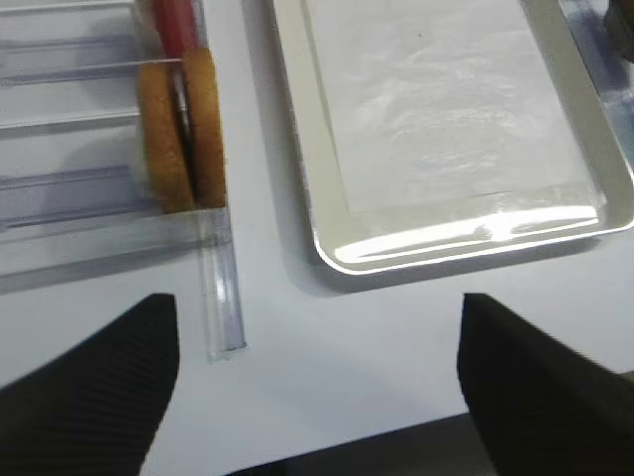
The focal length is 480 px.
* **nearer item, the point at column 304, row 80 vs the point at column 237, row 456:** The point at column 237, row 456.
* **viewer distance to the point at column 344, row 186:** 36.3 centimeters.
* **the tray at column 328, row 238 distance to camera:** 34.7 centimeters.
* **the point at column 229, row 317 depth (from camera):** 32.3 centimeters.
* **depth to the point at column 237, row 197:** 35.2 centimeters.
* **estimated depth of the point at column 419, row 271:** 35.2 centimeters.
